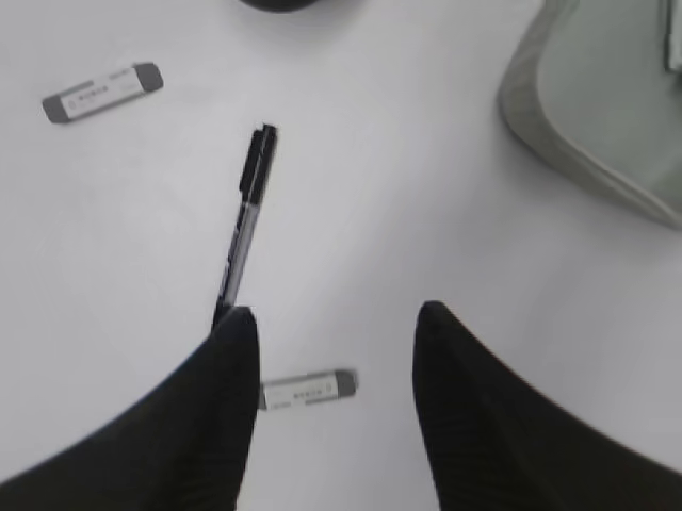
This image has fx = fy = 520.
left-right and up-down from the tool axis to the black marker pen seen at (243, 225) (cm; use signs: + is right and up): (-5.2, -4.8)
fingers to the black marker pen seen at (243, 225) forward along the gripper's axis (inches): 7.2
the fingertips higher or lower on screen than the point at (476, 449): higher
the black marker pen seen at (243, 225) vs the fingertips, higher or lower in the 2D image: higher
